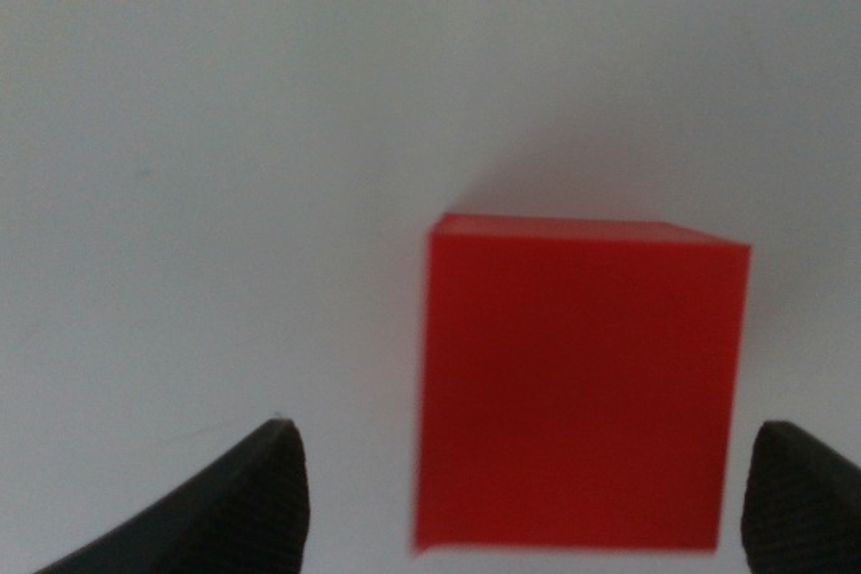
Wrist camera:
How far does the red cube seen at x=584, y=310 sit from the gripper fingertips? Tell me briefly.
Measured from the fingertips, the red cube seen at x=584, y=310 is 31 millimetres away.

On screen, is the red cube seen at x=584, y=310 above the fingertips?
Yes.

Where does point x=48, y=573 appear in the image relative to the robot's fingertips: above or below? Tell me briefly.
In the image, point x=48, y=573 is below the robot's fingertips.

